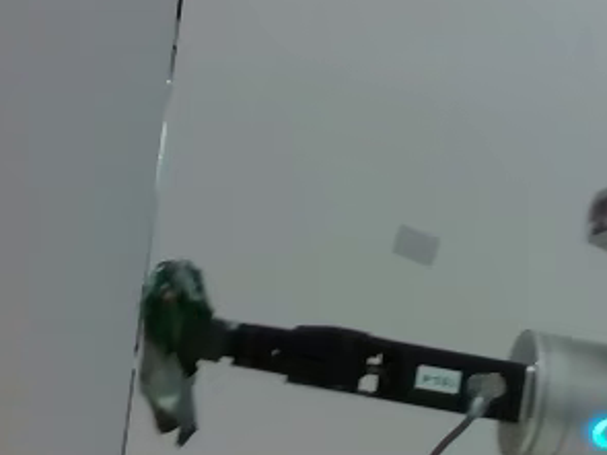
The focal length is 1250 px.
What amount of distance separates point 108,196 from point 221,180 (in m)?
0.087

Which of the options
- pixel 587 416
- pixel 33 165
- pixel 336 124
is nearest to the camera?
pixel 587 416

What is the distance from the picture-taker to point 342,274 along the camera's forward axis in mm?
868

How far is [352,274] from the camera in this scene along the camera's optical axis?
2.842 feet

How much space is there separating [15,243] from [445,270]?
285 millimetres

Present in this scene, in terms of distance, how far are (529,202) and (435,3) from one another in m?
0.151

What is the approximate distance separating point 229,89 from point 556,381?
16.85 inches

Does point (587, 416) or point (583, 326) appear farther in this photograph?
point (583, 326)

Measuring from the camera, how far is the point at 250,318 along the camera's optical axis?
0.887 m

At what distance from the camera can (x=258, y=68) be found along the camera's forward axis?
35.32 inches

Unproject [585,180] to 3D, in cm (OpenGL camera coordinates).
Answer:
(18.3, 3.0, -82.3)

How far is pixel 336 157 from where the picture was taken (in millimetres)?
876

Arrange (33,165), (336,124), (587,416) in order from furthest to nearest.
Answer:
(336,124) > (33,165) > (587,416)

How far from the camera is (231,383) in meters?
0.887

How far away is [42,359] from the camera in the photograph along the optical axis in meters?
0.803

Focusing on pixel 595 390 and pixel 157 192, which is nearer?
pixel 595 390

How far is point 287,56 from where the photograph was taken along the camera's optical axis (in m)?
0.891

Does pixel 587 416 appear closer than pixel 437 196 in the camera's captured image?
Yes

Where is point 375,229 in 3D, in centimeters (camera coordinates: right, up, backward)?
(5.0, -0.1, -86.3)

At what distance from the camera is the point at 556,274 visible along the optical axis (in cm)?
82.4

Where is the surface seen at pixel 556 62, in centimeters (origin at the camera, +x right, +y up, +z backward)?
(16.6, 10.8, -83.4)

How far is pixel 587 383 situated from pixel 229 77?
0.436 meters

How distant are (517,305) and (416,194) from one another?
102mm
